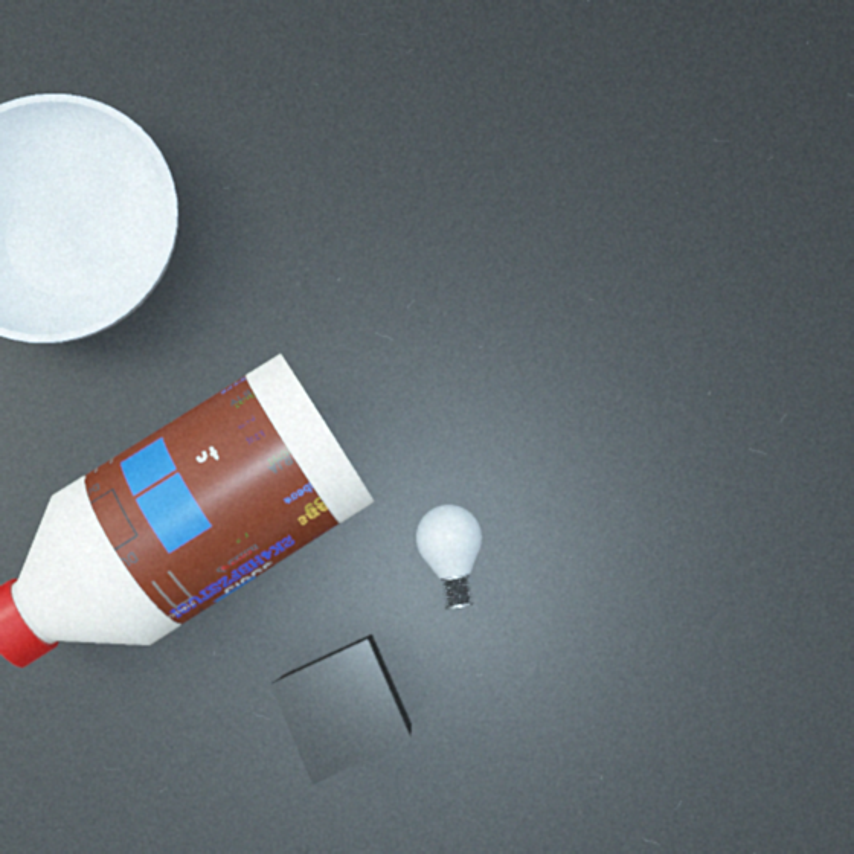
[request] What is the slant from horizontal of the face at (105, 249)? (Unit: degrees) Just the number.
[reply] 0
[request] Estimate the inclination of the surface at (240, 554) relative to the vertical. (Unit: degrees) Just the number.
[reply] 40
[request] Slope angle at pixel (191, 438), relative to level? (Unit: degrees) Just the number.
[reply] 35
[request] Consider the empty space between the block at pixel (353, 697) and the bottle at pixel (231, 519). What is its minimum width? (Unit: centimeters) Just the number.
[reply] 4
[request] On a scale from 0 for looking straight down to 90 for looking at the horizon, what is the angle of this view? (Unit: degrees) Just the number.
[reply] 8
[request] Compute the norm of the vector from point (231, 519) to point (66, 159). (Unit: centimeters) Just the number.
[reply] 18
